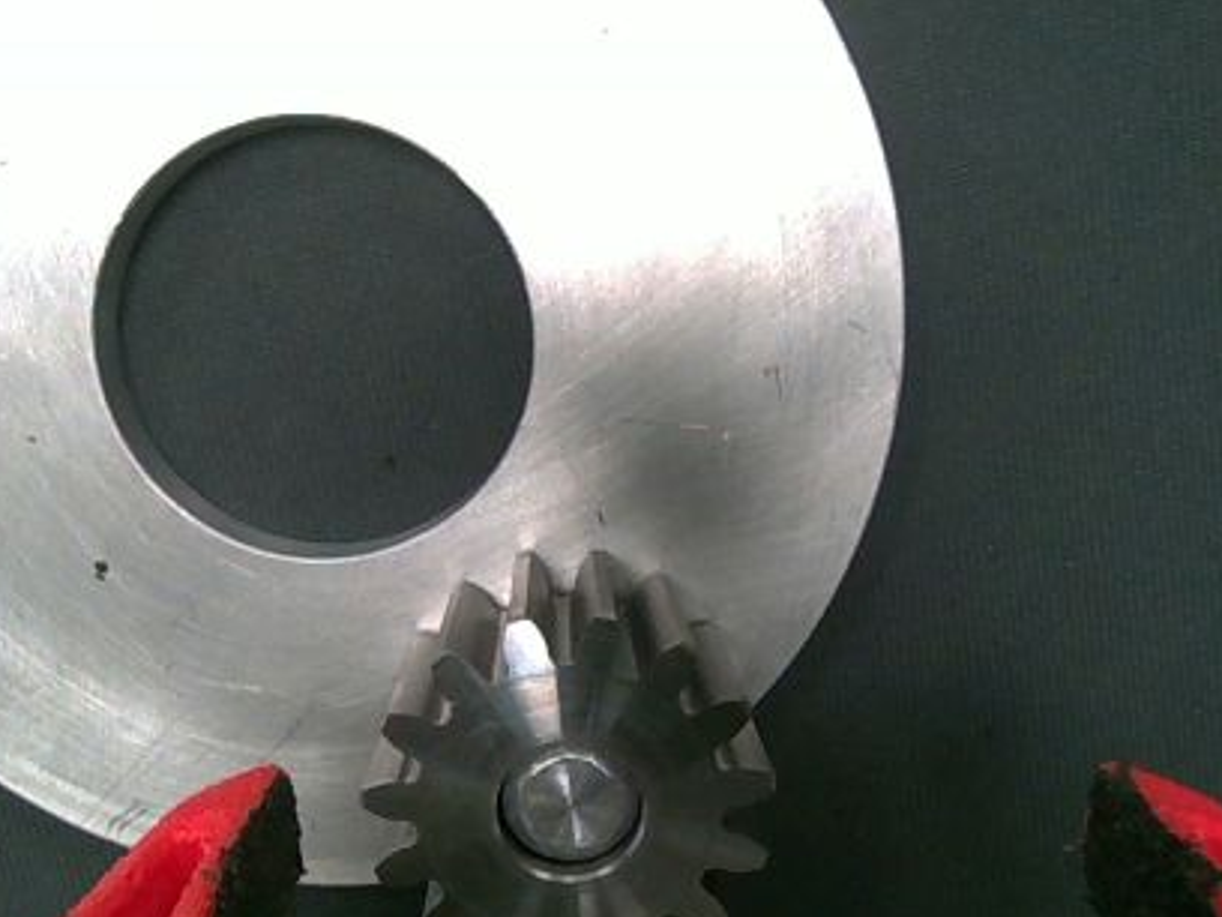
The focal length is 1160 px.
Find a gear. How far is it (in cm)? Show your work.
Pixel: (567, 753)
Edge pixels: (391, 713), (723, 824)
Span in pixels = √((723 − 391)² + (824 − 713)²) = 350 px
Real span ≈ 3.3 cm
Depth = focal length × real span / span in pixels = 1160 × 3.3 / 350 = 10.9 cm
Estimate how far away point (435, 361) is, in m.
0.14
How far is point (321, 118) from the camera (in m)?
0.13
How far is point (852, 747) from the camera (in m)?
0.15
